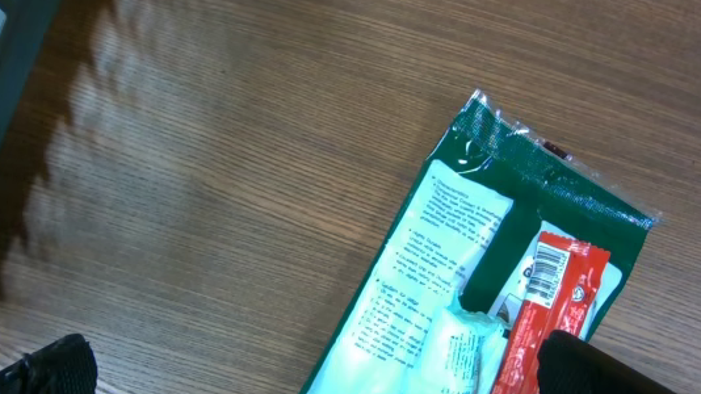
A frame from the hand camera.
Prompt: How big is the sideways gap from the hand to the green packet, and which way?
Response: 10.7cm right, more or less.

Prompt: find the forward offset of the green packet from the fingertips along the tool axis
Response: About 15.5cm along the axis.

